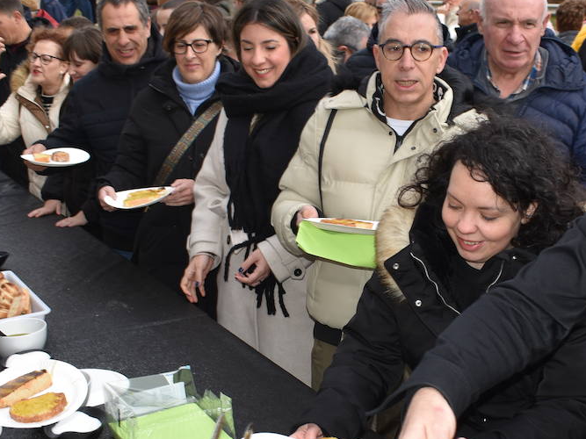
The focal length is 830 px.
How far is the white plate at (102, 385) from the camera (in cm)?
229.3
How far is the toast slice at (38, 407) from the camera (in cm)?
211.9
